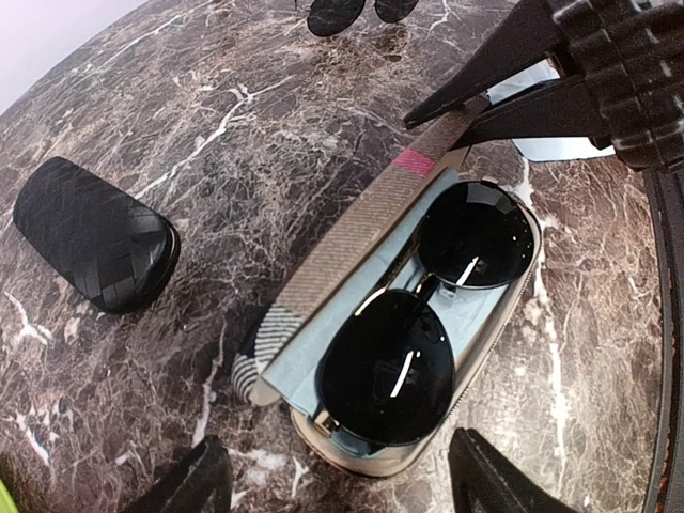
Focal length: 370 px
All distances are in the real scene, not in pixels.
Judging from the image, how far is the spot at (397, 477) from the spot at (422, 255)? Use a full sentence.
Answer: Going straight from the spot at (397, 477) to the spot at (422, 255) covers 0.097 metres.
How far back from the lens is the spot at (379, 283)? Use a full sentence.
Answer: From where the picture was taken, the spot at (379, 283) is about 0.150 metres away.
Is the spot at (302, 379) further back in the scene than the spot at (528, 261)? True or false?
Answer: false
